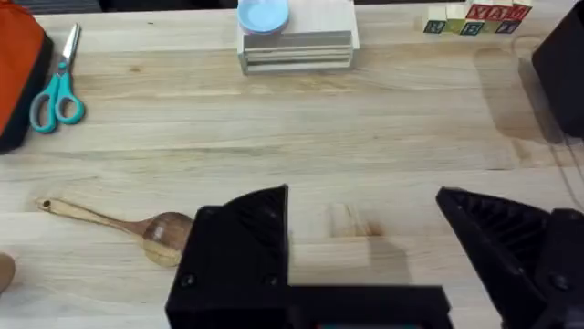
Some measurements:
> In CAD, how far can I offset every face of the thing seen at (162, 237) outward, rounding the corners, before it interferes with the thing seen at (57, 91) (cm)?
10.8
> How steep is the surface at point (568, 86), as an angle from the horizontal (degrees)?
85
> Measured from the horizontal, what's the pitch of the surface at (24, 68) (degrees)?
62
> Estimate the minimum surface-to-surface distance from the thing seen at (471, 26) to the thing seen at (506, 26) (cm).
3.0
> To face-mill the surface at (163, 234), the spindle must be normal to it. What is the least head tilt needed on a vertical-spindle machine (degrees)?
6
